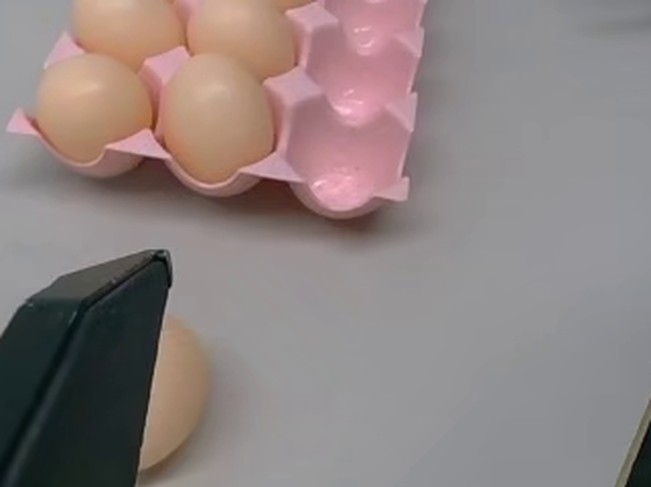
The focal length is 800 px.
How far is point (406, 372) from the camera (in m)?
0.236
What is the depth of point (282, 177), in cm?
25.6
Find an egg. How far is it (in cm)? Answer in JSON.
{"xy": [215, 110], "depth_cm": 26.0}
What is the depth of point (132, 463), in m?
0.090
